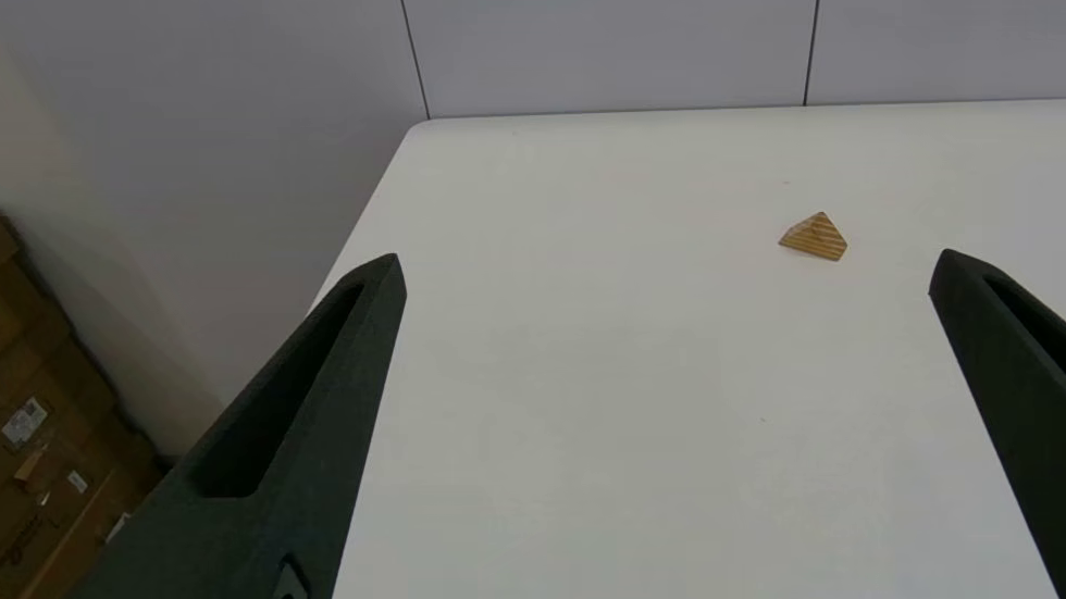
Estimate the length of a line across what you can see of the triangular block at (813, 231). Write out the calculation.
Actual size ≈ 4.0 cm
Edges: (795, 226), (846, 241)
Apparent size = √((846 − 795)² + (241 − 226)²) = 53 px
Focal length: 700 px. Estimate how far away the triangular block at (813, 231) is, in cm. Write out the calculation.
Distance = focal length × actual size ÷ apparent size = 700 × 4.0 ÷ 53 = 52.8 cm
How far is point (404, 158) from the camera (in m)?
0.666
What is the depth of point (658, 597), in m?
0.333
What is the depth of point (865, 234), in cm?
55.3
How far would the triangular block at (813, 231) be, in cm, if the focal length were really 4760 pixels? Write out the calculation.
Distance = focal length × actual size ÷ apparent size = 4760 × 4.0 ÷ 53 = 359.2 cm
